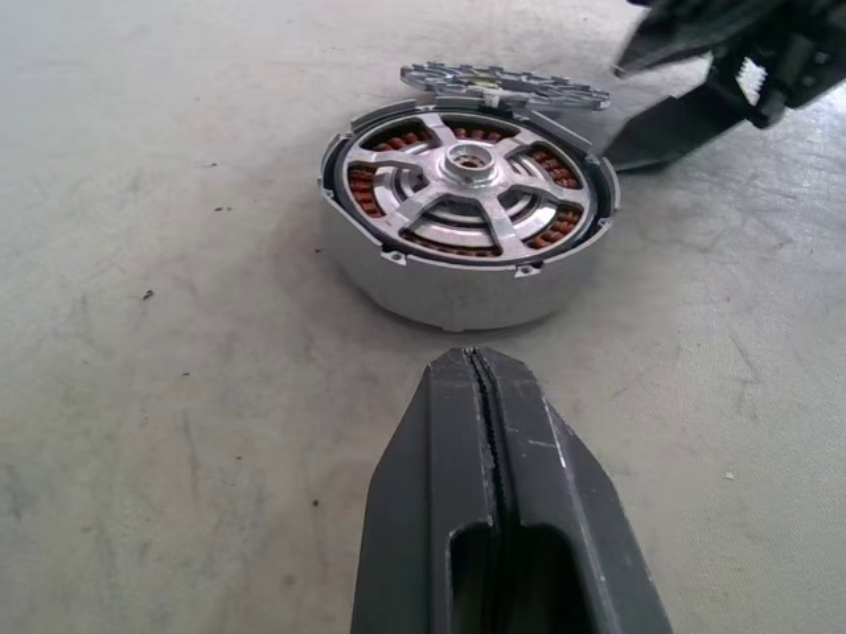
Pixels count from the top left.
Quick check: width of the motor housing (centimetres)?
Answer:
8.7cm
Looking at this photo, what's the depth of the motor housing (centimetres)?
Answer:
15.2cm
